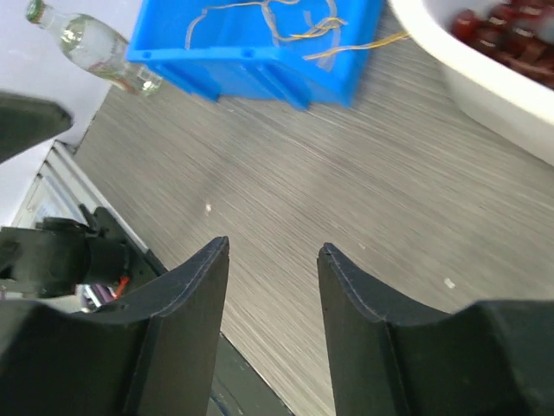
If the image were cropped to keep only x >= width / 2, would the small bottle near (87, 41) be cut out?
Answer: yes
Fill the blank with left or right so the sentence is incorrect for the camera view: 'The gripper is not to the ___ of the small bottle near (87, 41).'
Answer: right
